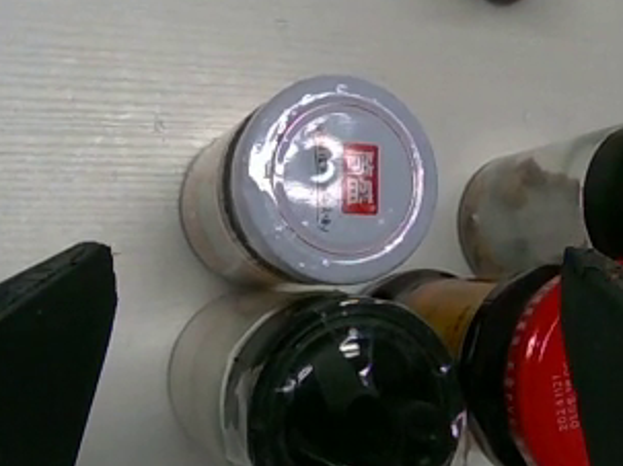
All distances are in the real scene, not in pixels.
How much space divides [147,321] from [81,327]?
0.169 meters

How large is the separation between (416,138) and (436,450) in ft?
0.317

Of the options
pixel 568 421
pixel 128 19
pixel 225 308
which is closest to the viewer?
pixel 568 421

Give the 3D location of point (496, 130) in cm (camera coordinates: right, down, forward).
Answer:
(8.4, -4.7, 35.9)

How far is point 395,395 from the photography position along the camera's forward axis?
0.700ft

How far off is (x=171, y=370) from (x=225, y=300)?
0.032 metres

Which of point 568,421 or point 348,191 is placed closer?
point 568,421

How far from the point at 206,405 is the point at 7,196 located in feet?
0.357

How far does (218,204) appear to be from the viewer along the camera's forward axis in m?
0.248

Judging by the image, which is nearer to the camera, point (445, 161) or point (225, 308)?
point (225, 308)

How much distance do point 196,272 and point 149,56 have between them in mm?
85

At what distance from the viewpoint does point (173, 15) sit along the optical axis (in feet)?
1.031

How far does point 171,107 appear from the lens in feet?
1.023

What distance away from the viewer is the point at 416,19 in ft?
1.147

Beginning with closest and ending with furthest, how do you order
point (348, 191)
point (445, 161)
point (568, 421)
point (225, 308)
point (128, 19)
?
point (568, 421)
point (348, 191)
point (225, 308)
point (128, 19)
point (445, 161)

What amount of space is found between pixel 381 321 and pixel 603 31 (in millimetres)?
242

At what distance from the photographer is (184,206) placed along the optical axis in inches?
11.78

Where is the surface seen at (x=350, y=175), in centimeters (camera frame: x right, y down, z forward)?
(1.1, -1.7, 23.2)

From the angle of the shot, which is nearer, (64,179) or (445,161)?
(64,179)

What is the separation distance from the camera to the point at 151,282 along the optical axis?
0.305m

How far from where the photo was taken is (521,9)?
369mm

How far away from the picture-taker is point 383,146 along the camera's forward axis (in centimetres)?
23.6

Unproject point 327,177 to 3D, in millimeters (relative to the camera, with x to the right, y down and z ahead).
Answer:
(5, -16, 229)
